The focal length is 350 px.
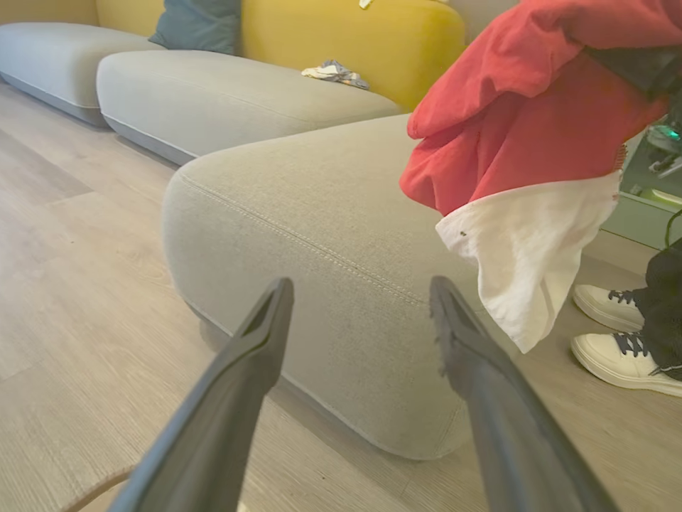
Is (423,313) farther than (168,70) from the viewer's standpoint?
No

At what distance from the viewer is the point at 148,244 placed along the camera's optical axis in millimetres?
951

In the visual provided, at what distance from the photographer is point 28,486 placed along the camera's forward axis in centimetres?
48.1

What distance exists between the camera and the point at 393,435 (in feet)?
1.381

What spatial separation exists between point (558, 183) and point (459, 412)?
0.915ft

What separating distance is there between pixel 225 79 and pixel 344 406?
105.4 cm

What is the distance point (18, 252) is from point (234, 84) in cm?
70.3

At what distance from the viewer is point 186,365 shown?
2.159 feet

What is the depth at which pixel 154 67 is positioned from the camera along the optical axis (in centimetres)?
119.6

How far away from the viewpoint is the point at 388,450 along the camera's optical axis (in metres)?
0.440

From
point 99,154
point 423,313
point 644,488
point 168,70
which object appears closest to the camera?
point 423,313

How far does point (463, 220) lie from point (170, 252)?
500mm

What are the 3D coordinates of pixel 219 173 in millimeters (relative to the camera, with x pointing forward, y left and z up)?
(518, 175, 121)

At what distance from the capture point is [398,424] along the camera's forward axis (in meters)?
0.407

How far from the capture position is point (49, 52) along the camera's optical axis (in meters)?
1.503

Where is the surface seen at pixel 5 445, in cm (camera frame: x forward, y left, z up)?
(52.0, 48.5, -27.4)

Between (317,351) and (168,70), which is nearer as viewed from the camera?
(317,351)
